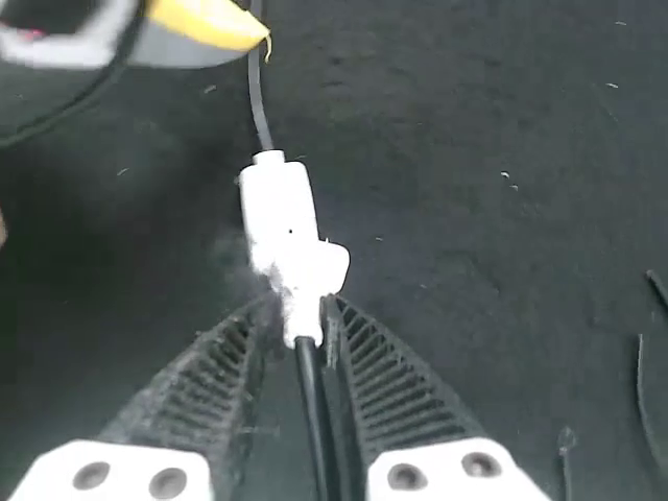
Comparing how far point [649, 283] and point [278, 122] are from the camera, the nearer is point [278, 122].
The range from the camera to point [600, 149] is 27 centimetres.
Between point [635, 152] and point [277, 55], the one that comes first in depth is point [277, 55].
Of the two, point [30, 87] and point [473, 156], the farther is point [473, 156].
As the crow flies, point [600, 149] to point [278, 122] is 18 centimetres.
Measured point to point, point [473, 156] and point [635, 152] are 10 centimetres apart.
